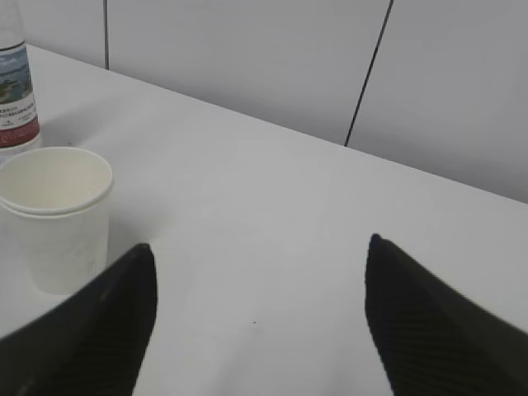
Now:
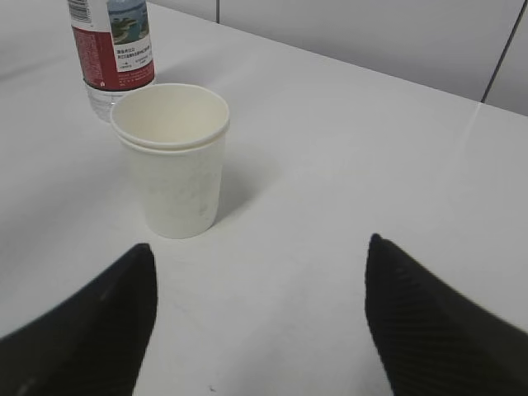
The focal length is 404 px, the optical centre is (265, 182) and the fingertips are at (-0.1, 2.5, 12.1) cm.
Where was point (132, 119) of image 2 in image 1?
[17, 184]
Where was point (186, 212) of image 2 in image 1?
[75, 268]
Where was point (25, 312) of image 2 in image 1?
out of view
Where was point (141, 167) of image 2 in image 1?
[27, 233]
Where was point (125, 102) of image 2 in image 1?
[10, 168]
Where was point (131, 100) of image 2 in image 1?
[16, 165]
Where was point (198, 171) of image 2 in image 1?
[84, 230]
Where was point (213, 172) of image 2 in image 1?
[99, 230]
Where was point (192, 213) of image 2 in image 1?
[80, 268]
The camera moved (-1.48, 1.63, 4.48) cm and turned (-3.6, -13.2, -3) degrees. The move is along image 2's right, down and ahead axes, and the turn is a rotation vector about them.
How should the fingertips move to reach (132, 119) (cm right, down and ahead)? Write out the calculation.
In image 1: (17, 184)
Lens distortion: small
Without the rotation = (17, 184) rotated by (3.6, 13.2, 3) degrees = (131, 150)
Parallax in y = 150 - 119 = 31 px
Pixels from centre = 150 - 182 = -32 px
Depth = (focal length · move down - pixels from centre · move ahead) / parallax = (404 · 1.63 - (-32) · 4.48) / 31 = (658.52 - (-143.36)) / 31 = 801.88 / 31 = 25.9 cm
Right of the camera = (x - centre x) · depth / focal length = (132 - 265) · 25.9 / 404 = -8.5 cm
Down from the camera = (y - centre y) · depth / focal length = (119 - 182) · 25.9 / 404 = -4.0 cm
From the fingertips = (right, down, depth) - fingertips = (-8.5, -4.0, 25.9) - (-0.1, 2.5, 12.1) = (-8.4, -6.5, 13.8) cm
Is that point where the fingertips would close? no
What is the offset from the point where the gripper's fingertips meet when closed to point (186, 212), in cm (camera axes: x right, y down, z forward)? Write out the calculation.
In image 1: (75, 268)
Lens distortion: small
Without the rotation = (75, 268) rotated by (3.6, 13.2, 3) degrees = (177, 229)
Parallax in y = 229 - 212 = 17 px
Pixels from centre = 229 - 182 = 47 px
Depth = (focal length · move down - pixels from centre · move ahead) / parallax = (404 · 1.63 - 47 · 4.48) / 17 = (658.52 - 210.56) / 17 = 447.96 / 17 = 26.4 cm
Right of the camera = (x - centre x) · depth / focal length = (186 - 265) · 26.4 / 404 = -5.2 cm
Down from the camera = (y - centre y) · depth / focal length = (212 - 182) · 26.4 / 404 = 2.0 cm
From the fingertips = (right, down, depth) - fingertips = (-5.2, 2.0, 26.4) - (-0.1, 2.5, 12.1) = (-5.1, -0.5, 14.3) cm
Is that point where the fingertips would close? no
